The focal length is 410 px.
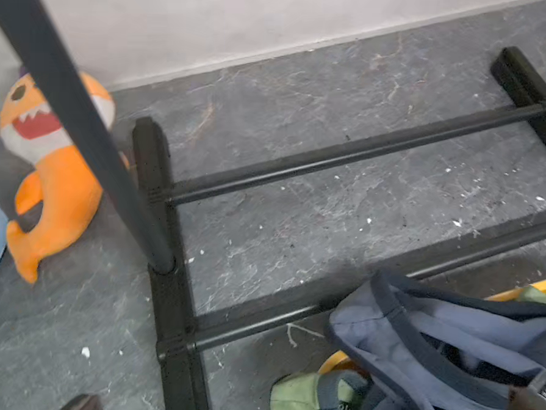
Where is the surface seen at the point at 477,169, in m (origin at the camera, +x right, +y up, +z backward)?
(0.277, 0.046, -0.532)

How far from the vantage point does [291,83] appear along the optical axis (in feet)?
1.980

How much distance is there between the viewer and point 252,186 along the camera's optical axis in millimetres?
514

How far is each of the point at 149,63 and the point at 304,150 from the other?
0.263 meters

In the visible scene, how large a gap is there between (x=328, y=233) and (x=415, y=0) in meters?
0.433

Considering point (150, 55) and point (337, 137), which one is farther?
point (150, 55)

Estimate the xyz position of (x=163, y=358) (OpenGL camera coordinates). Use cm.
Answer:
(-9.8, -13.0, -39.0)

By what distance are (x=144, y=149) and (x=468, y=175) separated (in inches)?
16.33

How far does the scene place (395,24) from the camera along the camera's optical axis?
0.677m

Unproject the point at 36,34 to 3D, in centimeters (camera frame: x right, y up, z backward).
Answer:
(-11.3, 7.7, -20.4)

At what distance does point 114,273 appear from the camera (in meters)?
0.465

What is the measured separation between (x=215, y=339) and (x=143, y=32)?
1.315ft

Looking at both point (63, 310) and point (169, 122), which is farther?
point (169, 122)

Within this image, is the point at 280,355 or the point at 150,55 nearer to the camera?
the point at 280,355

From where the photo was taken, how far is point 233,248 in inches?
18.83

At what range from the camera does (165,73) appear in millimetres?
624

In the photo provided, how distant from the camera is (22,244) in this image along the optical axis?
452mm

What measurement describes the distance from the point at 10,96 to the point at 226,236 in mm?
282

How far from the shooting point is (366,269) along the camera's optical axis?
0.466 meters

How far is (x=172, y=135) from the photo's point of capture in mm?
556

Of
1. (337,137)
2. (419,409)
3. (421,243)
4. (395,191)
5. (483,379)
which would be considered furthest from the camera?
(337,137)

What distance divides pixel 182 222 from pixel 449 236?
0.321m

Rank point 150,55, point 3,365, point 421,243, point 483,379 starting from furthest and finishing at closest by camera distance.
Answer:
point 150,55 → point 421,243 → point 3,365 → point 483,379
